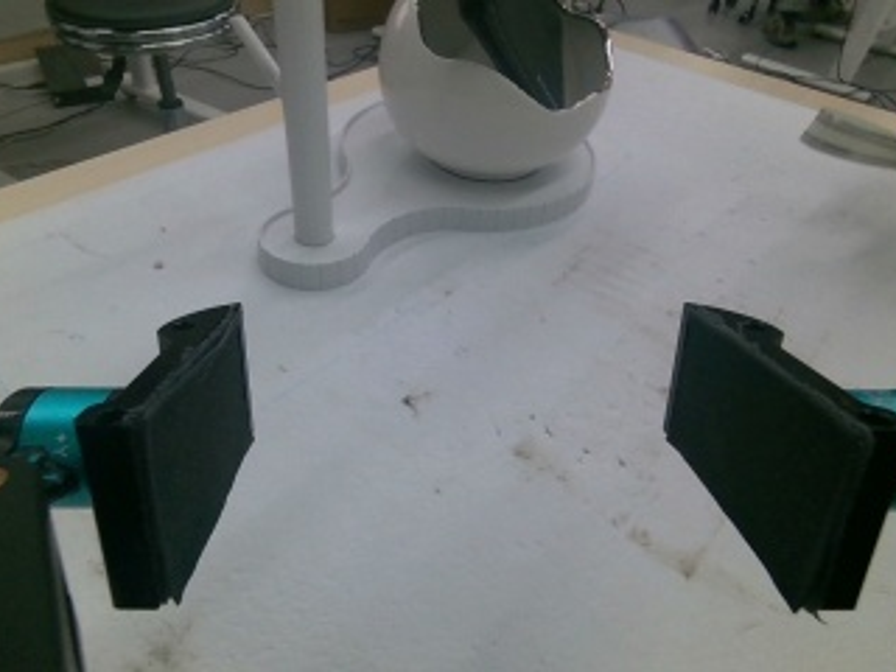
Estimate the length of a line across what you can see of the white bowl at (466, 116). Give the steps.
Real size ≈ 12.8 cm
Edges: (382, 89), (606, 89)
Apparent size = 606 - 382 = 224 px
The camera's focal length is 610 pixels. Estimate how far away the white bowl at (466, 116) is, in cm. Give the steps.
Distance from the camera = focal length × real size / apparent size = 610 × 12.8 / 224 = 34.9 cm
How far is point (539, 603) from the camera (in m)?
0.199
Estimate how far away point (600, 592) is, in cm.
20.3
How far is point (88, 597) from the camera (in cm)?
19.3
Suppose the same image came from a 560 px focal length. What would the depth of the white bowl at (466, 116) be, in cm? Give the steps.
Distance from the camera = focal length × real size / apparent size = 560 × 12.8 / 224 = 32.0 cm
